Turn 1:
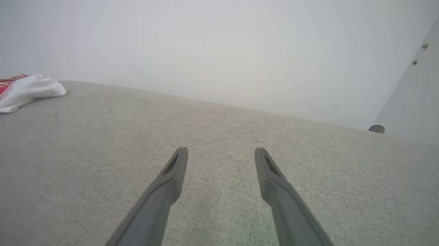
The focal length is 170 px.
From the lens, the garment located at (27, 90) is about 311 millimeters away.
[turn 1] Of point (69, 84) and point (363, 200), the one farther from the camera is point (69, 84).
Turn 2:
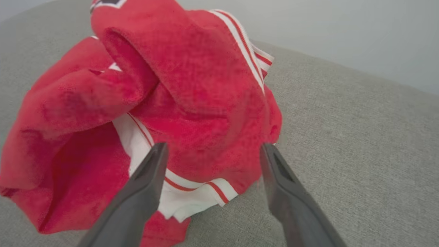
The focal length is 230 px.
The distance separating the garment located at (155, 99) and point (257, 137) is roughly 75 millimeters.
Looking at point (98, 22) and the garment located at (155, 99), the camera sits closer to point (98, 22).
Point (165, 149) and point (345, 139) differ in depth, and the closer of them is point (165, 149).
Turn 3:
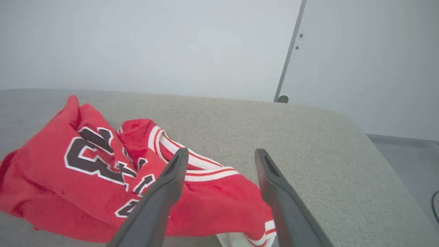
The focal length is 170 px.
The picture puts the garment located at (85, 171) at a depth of 186 millimeters.
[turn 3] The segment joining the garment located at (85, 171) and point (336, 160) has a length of 371 millimeters.
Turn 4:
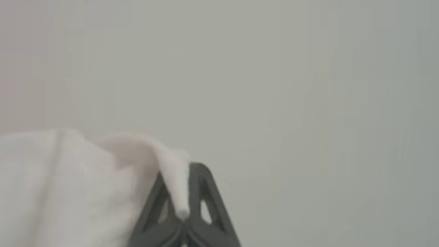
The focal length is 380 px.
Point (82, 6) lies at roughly 247 millimeters from the camera.
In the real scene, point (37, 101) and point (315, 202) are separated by 189 millimeters, point to point.
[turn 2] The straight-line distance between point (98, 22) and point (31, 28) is 400 millimeters.
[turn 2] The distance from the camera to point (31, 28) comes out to 370 millimeters.
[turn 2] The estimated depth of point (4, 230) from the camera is 178 millimeters.
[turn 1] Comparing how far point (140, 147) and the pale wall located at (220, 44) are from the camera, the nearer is point (140, 147).
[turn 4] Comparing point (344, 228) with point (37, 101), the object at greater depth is point (344, 228).
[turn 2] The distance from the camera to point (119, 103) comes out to 111 millimeters.
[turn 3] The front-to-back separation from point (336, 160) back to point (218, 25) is 198 millimeters.
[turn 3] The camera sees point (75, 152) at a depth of 192 millimeters.
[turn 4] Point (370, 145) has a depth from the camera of 286 millimeters.
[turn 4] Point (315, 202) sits 263 millimeters from the camera.
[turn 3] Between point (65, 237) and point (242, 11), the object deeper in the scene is point (242, 11).
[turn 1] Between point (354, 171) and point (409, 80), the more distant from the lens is point (409, 80).
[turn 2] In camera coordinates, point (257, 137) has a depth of 163 millimeters.
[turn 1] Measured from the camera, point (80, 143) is 219 millimeters away.
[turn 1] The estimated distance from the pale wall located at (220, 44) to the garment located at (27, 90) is 419 millimeters.
